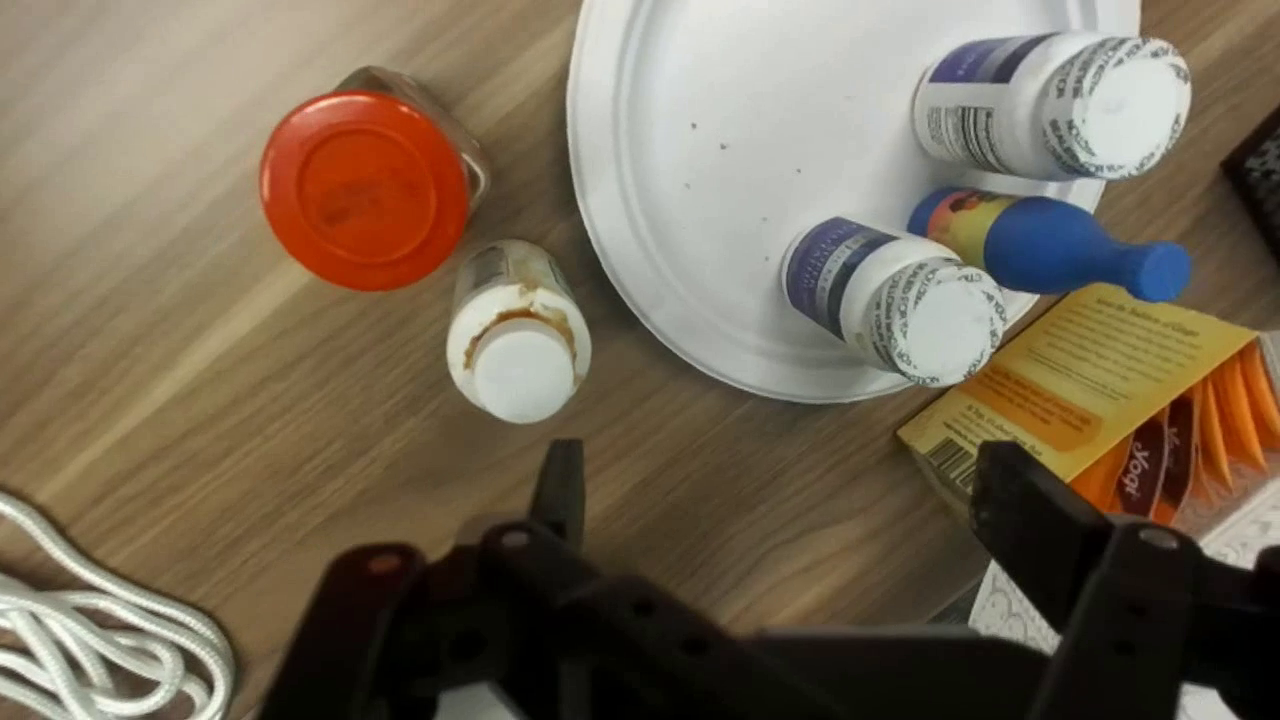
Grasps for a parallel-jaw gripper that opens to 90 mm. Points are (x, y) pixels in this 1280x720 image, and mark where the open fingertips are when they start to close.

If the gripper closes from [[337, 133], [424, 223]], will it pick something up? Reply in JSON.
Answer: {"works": false, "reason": "too_narrow"}

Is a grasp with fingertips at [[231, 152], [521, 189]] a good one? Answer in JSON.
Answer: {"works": true}

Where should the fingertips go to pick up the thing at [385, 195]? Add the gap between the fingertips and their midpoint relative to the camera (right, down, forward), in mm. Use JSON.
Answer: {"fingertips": [[280, 68], [470, 277]], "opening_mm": 66, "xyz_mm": [-67, -47, 187]}

